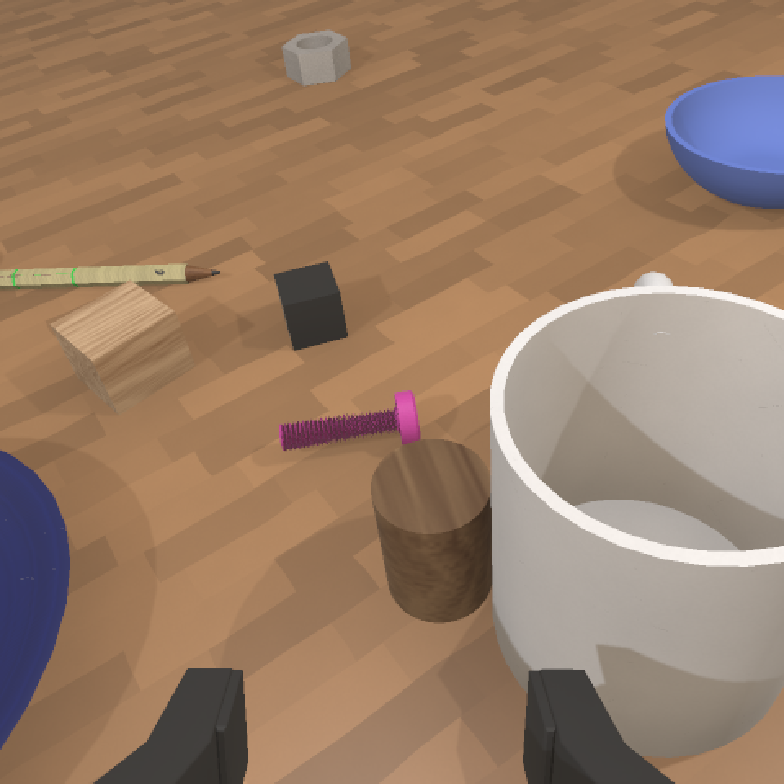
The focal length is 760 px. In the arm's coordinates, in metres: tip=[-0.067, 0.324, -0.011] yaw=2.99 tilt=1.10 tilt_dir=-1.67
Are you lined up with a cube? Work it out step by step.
Cube: pixel (311, 306)
Spot straight below the gripper: below the picture
Offset right in the picture: about -0.034 m
Offset up in the picture: about 0.180 m
Picture right, in the arm's axes = (cos(yaw), sin(yaw)) = (cos(2.99), sin(2.99)) = (-0.989, 0.151)
Picture up, in the arm's axes = (-sin(yaw), cos(yaw)) = (-0.151, -0.989)
Move = offset right * picture right + offset up * picture up = -0.034 * (-0.989, 0.151) + 0.180 * (-0.151, -0.989) = (0.006, -0.183) m
Target = tip + move = (-0.067, 0.324) + (0.006, -0.183) = (-0.061, 0.141) m
Length of the move = sqrt(0.006^2 + (-0.183)^2) = 0.183 m
Lined up (within 0.02 m)? 0.183 >= 0.02, so no
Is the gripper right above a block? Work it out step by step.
Block: pixel (124, 345)
Spot straight below the gripper: below the picture
Offset right in the picture: about -0.102 m
Offset up in the picture: about 0.156 m
Picture right, in the arm's axes = (cos(yaw), sin(yaw)) = (cos(2.99), sin(2.99)) = (-0.989, 0.151)
Picture up, in the arm's axes = (-sin(yaw), cos(yaw)) = (-0.151, -0.989)
Move = offset right * picture right + offset up * picture up = -0.102 * (-0.989, 0.151) + 0.156 * (-0.151, -0.989) = (0.077, -0.170) m
Target = tip + move = (-0.067, 0.324) + (0.077, -0.170) = (0.010, 0.154) m
Length of the move = sqrt(0.077^2 + (-0.170)^2) = 0.187 m
Lined up (within 0.02 m)? 0.187 >= 0.02, so no
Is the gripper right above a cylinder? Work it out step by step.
Cylinder: pixel (435, 528)
Spot straight below the gripper: below the picture
Offset right in the picture: about 0.011 m
Offset up in the picture: about 0.053 m
Picture right, in the arm's axes = (cos(yaw), sin(yaw)) = (cos(2.99), sin(2.99)) = (-0.989, 0.151)
Picture up, in the arm's axes = (-sin(yaw), cos(yaw)) = (-0.151, -0.989)
Move = offset right * picture right + offset up * picture up = 0.011 * (-0.989, 0.151) + 0.053 * (-0.151, -0.989) = (-0.019, -0.051) m
Target = tip + move = (-0.067, 0.324) + (-0.019, -0.051) = (-0.086, 0.273) m
Length of the move = sqrt((-0.019)^2 + (-0.051)^2) = 0.054 m
Lined up (within 0.02 m)? 0.054 >= 0.02, so no
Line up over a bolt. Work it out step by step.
Bolt: pixel (356, 425)
Spot straight below the gripper: below the picture
Offset right in the picture: about -0.015 m
Offset up in the picture: about 0.121 m
Picture right, in the arm's axes = (cos(yaw), sin(yaw)) = (cos(2.99), sin(2.99)) = (-0.989, 0.151)
Picture up, in the arm's axes = (-sin(yaw), cos(yaw)) = (-0.151, -0.989)
Move = offset right * picture right + offset up * picture up = -0.015 * (-0.989, 0.151) + 0.121 * (-0.151, -0.989) = (-0.003, -0.122) m
Target = tip + move = (-0.067, 0.324) + (-0.003, -0.122) = (-0.070, 0.202) m
Length of the move = sqrt((-0.003)^2 + (-0.122)^2) = 0.122 m
Lined up already (within 0.02 m)? 0.122 >= 0.02, so no
